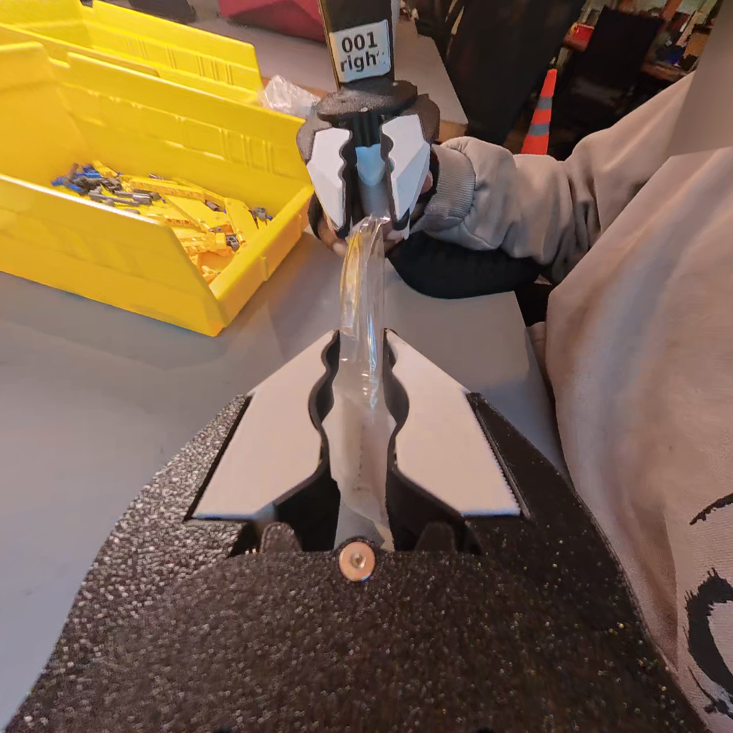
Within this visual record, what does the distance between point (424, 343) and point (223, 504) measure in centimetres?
24.0

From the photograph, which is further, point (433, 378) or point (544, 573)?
point (433, 378)

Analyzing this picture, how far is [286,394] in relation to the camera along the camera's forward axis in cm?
9.6

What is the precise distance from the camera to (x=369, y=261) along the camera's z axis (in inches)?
5.44

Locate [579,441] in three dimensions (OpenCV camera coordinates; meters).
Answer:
(0.149, 0.052, 0.215)

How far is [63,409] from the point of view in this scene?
196 millimetres

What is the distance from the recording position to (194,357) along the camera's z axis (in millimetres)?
235

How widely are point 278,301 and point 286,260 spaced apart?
0.208 ft

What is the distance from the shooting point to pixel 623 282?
0.693ft

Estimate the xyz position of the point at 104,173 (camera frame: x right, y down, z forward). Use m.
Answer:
(-0.294, -0.216, 0.344)

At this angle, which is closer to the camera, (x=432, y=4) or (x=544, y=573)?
(x=544, y=573)

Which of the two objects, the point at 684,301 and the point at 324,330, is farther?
the point at 324,330

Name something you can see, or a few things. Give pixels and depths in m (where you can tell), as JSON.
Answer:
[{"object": "clear plastic strip", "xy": [363, 285]}, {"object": "grey table", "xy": [99, 396], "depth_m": 0.204}]

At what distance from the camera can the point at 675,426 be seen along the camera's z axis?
17.1 centimetres

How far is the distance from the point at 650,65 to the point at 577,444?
11.887ft

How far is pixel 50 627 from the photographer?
0.138m

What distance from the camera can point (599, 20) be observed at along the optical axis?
2332mm

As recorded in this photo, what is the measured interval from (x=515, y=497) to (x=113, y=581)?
7.7cm
